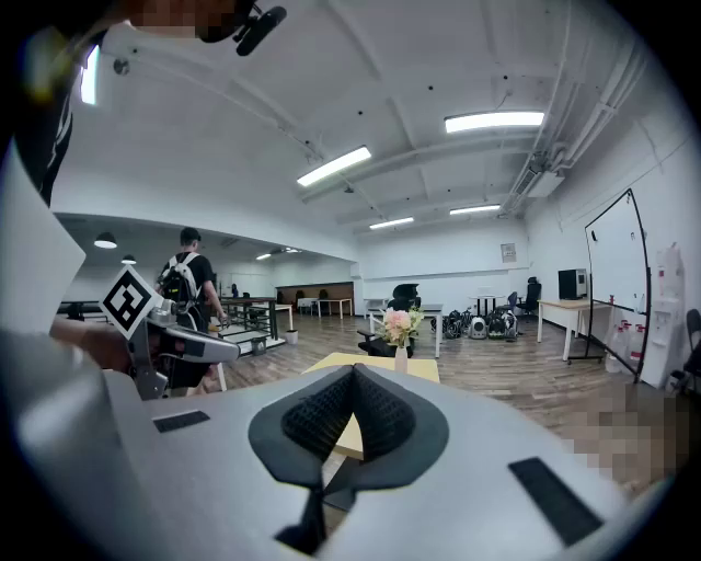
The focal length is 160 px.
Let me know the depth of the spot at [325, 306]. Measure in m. Looks like 6.53 metres.
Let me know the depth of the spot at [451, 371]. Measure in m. Looks like 1.86 metres.
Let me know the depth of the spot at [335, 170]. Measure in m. Looks like 2.14 metres.
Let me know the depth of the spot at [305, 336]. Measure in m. Looks like 3.77 metres.
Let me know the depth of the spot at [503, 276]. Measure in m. Looks like 4.09 metres.
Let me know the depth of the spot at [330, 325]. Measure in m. Looks like 4.84 metres.
